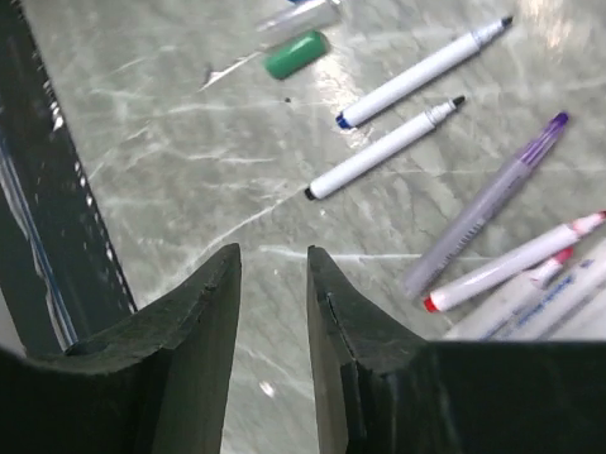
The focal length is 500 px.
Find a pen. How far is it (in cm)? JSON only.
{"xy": [469, 43], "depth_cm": 21.9}
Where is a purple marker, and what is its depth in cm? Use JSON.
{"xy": [516, 170], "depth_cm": 21.1}
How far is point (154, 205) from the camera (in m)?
0.307
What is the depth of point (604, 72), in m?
0.199
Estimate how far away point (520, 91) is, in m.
0.213
